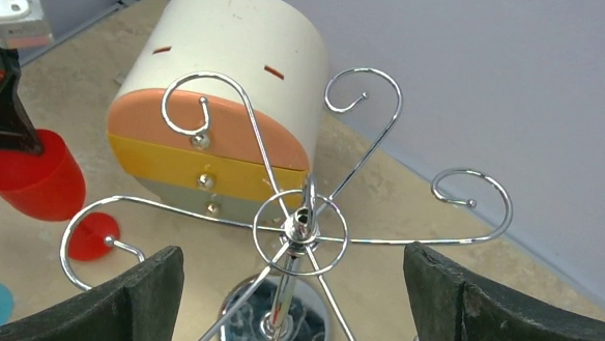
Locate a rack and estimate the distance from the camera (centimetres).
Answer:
301,223, 23cm
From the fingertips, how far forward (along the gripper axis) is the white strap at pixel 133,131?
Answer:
white strap not visible
